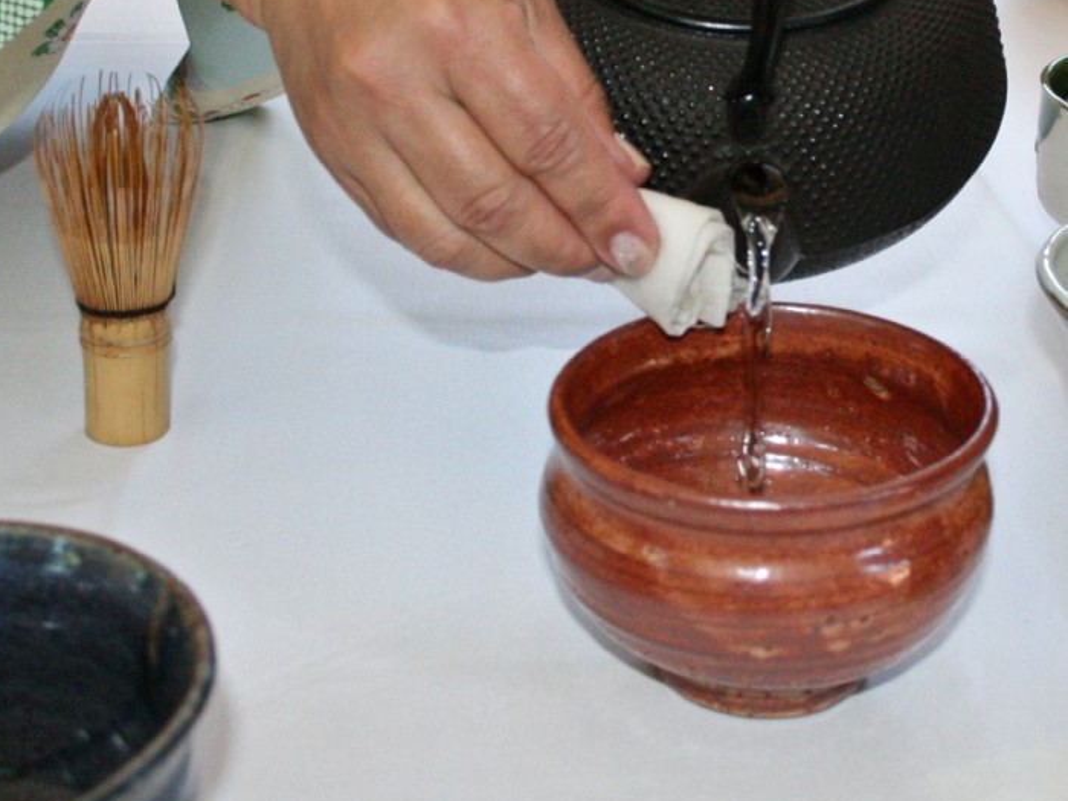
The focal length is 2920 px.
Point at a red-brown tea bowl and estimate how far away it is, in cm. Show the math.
Position in the image: (791, 540)
Endpoints: (543, 517), (987, 490)
Size in pixels = √((987 − 543)² + (517 − 490)²) = 445 px
Real size ≈ 12.3 cm
Depth = focal length × real size ÷ size in pixels = 2920 × 12.3 ÷ 445 = 80.7 cm
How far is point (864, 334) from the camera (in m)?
0.89
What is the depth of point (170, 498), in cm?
95.0
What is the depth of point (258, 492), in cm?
95.2
